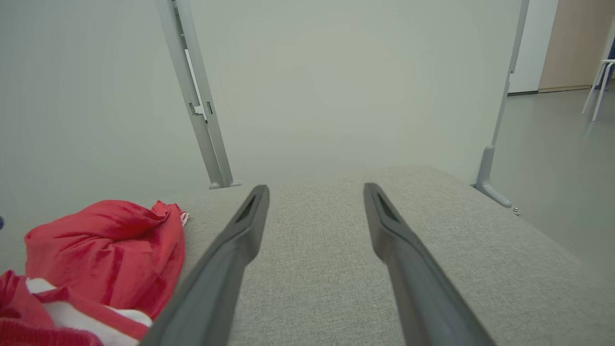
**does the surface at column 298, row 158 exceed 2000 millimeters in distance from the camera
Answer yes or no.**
No.

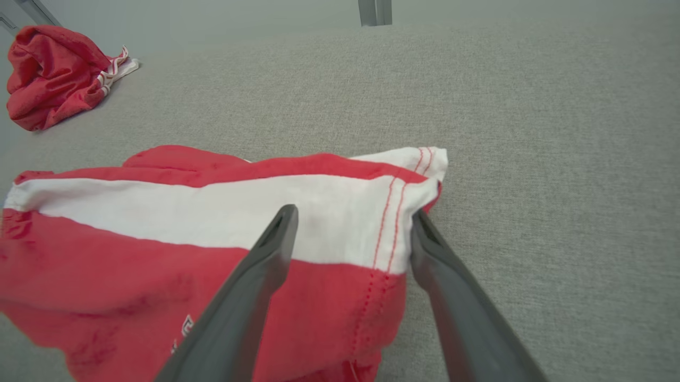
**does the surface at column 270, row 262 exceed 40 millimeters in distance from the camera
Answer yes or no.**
Yes.

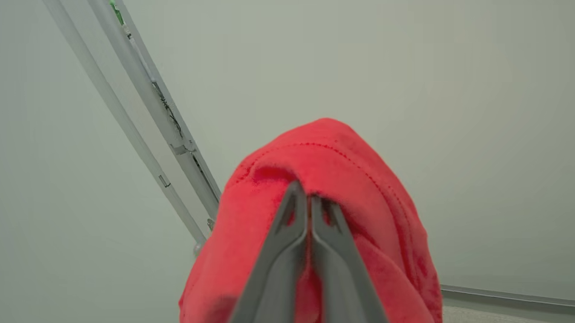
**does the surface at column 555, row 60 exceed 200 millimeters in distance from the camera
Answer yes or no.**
Yes.

